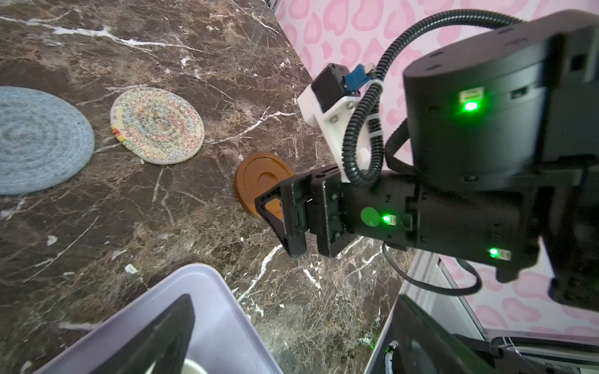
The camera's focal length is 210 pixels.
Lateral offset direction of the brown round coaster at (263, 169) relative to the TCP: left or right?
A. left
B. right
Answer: A. left
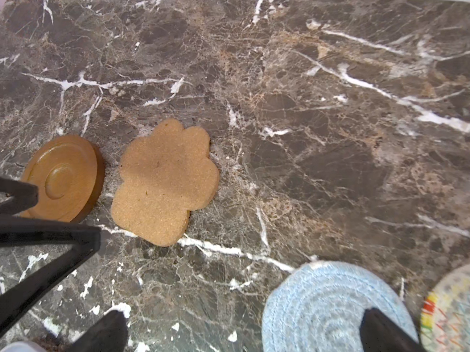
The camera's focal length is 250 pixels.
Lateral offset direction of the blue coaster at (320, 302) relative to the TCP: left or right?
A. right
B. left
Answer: A. right
